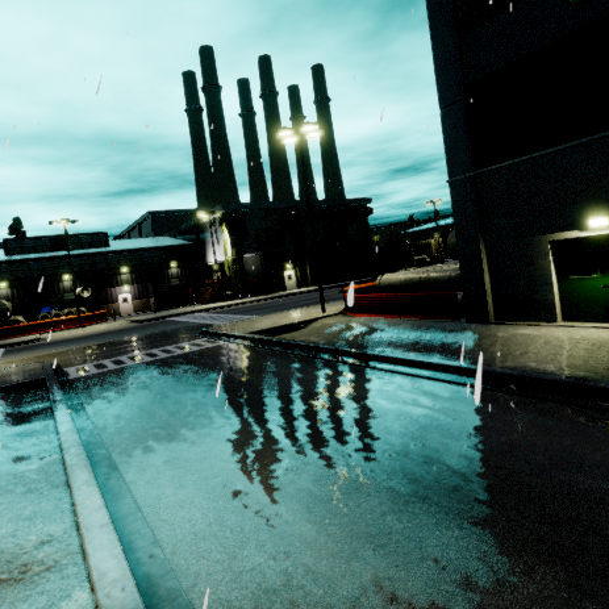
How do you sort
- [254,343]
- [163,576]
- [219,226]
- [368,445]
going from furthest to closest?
[219,226]
[254,343]
[368,445]
[163,576]

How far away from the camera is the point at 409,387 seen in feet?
30.9

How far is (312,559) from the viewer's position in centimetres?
439

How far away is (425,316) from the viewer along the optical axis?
1709 centimetres

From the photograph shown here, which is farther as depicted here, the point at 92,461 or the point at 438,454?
the point at 92,461

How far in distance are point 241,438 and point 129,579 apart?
12.5 feet

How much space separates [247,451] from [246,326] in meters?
14.7

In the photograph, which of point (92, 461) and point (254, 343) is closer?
point (92, 461)

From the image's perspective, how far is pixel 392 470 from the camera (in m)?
5.97

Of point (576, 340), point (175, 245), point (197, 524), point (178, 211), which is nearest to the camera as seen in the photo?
point (197, 524)

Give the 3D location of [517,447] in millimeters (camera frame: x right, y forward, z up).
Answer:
(2967, 6179, -2001)

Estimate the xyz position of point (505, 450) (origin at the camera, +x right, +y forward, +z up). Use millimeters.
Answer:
(2788, 6144, -2028)

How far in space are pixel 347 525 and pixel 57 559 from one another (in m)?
3.59

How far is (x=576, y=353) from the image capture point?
10.6m

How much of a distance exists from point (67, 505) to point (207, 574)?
326 centimetres

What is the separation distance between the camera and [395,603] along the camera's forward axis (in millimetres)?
3755

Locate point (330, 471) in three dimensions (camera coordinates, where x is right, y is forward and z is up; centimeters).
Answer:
(35, 614, -237)

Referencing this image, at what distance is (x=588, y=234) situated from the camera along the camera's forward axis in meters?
12.0

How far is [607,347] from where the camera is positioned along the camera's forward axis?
10316 mm

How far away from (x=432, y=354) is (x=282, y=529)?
8.97m

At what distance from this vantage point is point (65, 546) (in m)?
5.44

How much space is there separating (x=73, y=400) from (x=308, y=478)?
349 inches

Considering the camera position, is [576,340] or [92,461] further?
[576,340]
